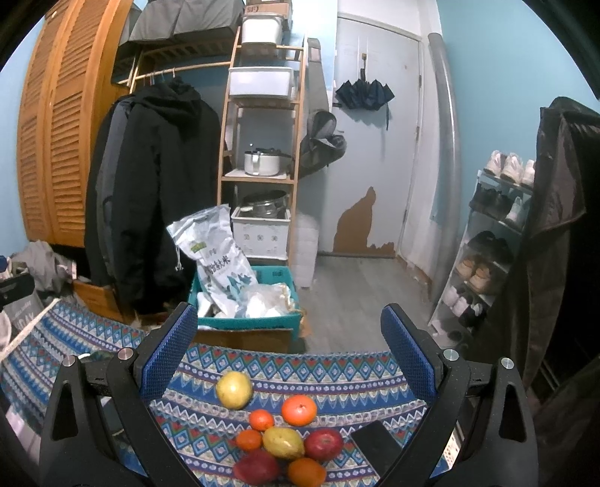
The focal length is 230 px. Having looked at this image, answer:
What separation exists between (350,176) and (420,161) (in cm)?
59.8

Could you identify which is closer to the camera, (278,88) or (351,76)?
(278,88)

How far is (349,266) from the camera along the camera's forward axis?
5.587ft

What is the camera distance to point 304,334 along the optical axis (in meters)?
0.76

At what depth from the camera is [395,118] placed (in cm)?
142.6

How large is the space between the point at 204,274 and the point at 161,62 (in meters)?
1.09

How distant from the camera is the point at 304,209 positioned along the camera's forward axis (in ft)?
3.91

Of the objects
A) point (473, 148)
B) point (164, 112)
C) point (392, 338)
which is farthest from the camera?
point (473, 148)

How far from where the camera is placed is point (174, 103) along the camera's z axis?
628 mm

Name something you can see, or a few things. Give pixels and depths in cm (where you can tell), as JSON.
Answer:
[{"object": "patterned cloth", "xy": [338, 375], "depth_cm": 44.5}, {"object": "black phone", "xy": [377, 450]}, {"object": "yellow fruit", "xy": [233, 390], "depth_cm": 35.0}, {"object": "big orange", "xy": [299, 409], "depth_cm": 33.5}, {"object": "yellow-green mango", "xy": [283, 443]}]

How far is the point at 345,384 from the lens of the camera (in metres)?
0.43

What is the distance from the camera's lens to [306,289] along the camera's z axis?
1.40 metres

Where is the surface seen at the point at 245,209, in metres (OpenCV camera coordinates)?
(-0.185, -0.137, 0.940)

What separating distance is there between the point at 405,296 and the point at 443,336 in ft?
1.43

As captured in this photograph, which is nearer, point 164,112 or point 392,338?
point 392,338

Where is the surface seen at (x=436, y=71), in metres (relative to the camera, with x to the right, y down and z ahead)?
(1.056, -1.234, 1.064)

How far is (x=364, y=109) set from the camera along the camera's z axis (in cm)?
140.0

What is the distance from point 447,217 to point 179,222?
144.9 centimetres
